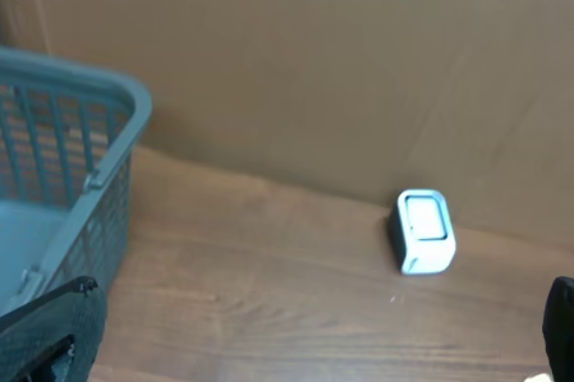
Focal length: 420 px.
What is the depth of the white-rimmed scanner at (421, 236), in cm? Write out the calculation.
True size ≈ 14.3 cm
Edge pixels: (415, 189), (427, 273)
Size in pixels = √((427 − 415)² + (273 − 189)²) = 85 px
Depth = focal length × true size / size in pixels = 420 × 14.3 / 85 = 70.7 cm
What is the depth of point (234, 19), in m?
0.614
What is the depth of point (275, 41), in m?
0.627
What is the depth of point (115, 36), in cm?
66.1
